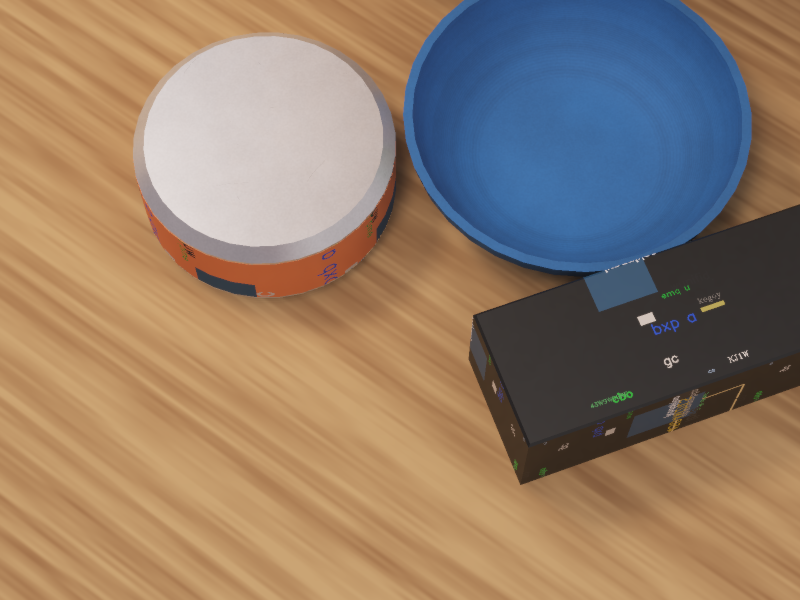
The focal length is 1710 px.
* **the can at (266, 164) observed depth:** 545 mm
* **the bowl at (576, 128) observed depth:** 586 mm
* **pixel (542, 137) observed depth:** 585 mm
* **pixel (243, 119) observed depth:** 552 mm
* **pixel (446, 196) observed depth:** 560 mm
* **pixel (577, 438) observed depth:** 514 mm
* **depth at pixel (625, 145):** 583 mm
